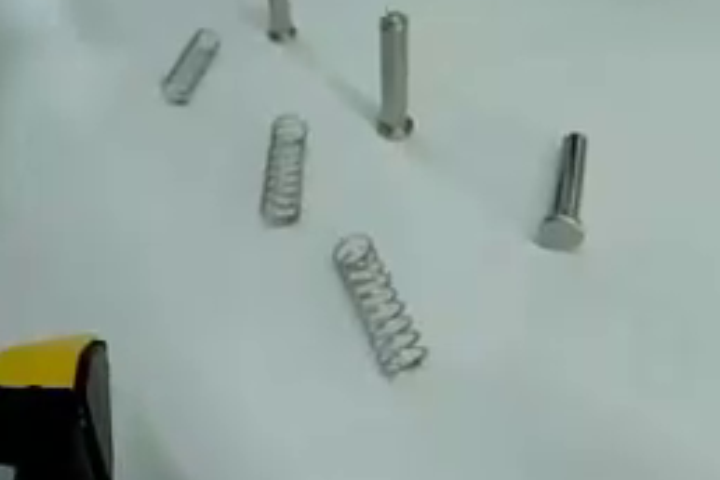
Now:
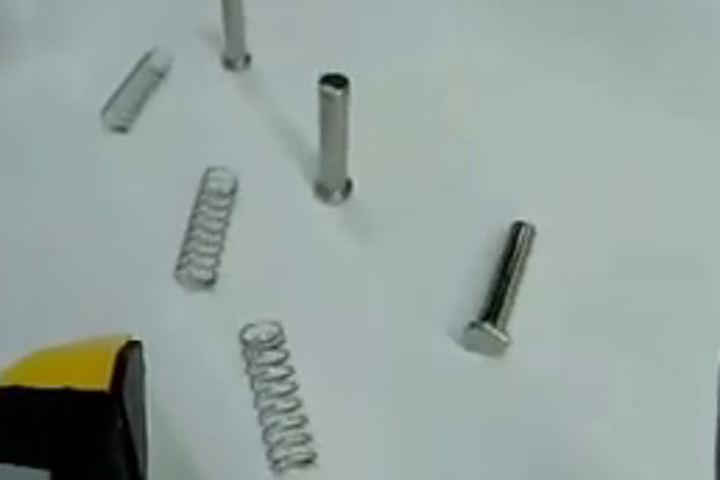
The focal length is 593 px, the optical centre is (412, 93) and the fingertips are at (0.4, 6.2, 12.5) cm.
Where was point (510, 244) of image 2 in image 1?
[568, 153]
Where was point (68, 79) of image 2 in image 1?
[121, 67]
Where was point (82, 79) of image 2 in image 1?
[134, 66]
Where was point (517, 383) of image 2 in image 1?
[595, 271]
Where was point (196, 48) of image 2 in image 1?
[241, 28]
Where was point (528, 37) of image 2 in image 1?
out of view
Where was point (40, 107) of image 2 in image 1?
[97, 93]
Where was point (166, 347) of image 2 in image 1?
[255, 280]
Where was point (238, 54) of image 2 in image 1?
[284, 27]
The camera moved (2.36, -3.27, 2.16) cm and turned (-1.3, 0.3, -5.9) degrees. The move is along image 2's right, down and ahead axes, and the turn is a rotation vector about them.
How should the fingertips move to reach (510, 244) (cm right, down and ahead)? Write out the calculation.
In image 1: (568, 153)
Lens distortion: small
Corrected for the turn = (568, 153) rotated by (1.3, -0.3, 5.9) degrees = (558, 155)
Shift in y = 155 - 244 = -89 px
Pixels from centre = 155 - 93 = 62 px
Depth = (focal length · move down - pixels from centre · move ahead) / shift = (593 · (-3.27) - 62 · 2.16) / (-89) = (-1939.11 - 133.92) / (-89) = -2073.03 / (-89) = 23.3 cm
Right of the camera ≈ 4.0 cm
Down from the camera ≈ 6.1 cm
From the fingertips = (right, down, depth) - fingertips = (4.0, 6.1, 23.3) - (0.4, 6.2, 12.5) = (3.6, -0.1, 10.8) cm
Between the fingers? no
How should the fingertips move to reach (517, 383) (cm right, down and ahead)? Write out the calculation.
In image 1: (595, 271)
Lens distortion: too large to triangulate
Estimated depth ≈ 18.5 cm
Right of the camera ≈ 3.6 cm
Down from the camera ≈ 10.1 cm
From the fingertips = (right, down, depth) - fingertips = (3.6, 10.1, 18.5) - (0.4, 6.2, 12.5) = (3.2, 3.9, 6.0) cm
Between the fingers? no
